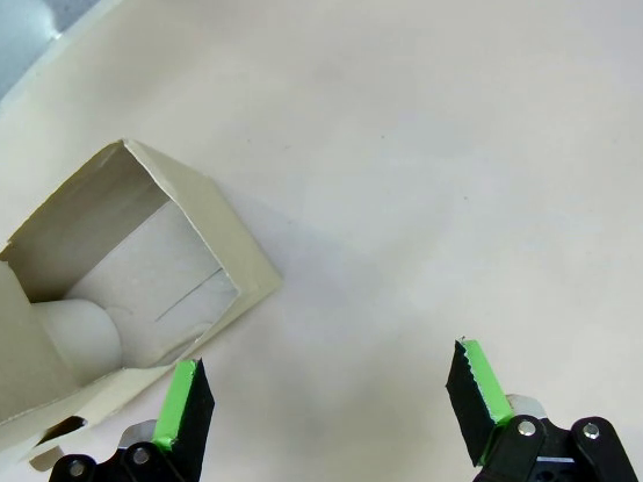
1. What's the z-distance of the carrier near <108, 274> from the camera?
The depth is 260 mm.
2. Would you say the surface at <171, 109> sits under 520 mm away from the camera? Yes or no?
yes
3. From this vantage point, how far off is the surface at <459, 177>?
That's 238 mm.
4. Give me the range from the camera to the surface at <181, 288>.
253 mm.
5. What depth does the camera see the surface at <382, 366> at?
The camera is 236 mm from the surface at <382, 366>.
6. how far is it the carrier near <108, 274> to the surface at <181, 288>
Around 58 mm.
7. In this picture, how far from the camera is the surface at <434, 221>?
238 mm, roughly.
